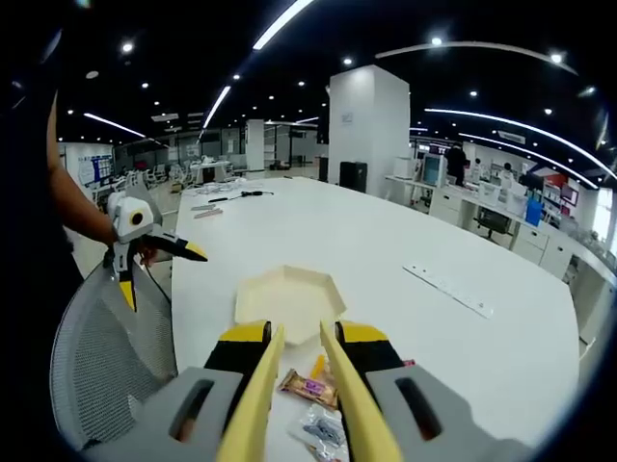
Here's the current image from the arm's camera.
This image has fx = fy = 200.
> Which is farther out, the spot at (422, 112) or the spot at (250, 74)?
The spot at (422, 112)
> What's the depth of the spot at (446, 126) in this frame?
4.54 m
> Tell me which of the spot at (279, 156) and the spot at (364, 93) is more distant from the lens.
The spot at (279, 156)
